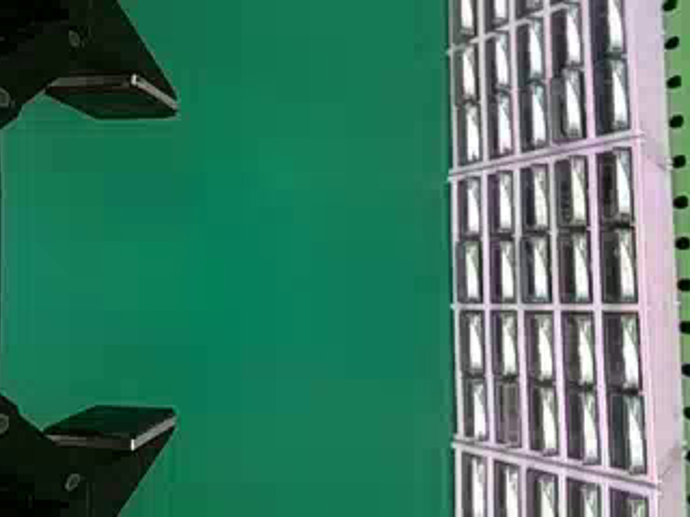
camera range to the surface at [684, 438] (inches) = 19.5
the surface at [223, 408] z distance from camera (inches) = 15.0
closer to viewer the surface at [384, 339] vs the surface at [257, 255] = surface at [257, 255]
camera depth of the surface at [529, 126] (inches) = 20.1
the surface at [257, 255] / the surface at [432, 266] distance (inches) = 9.3
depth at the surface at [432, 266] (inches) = 21.7
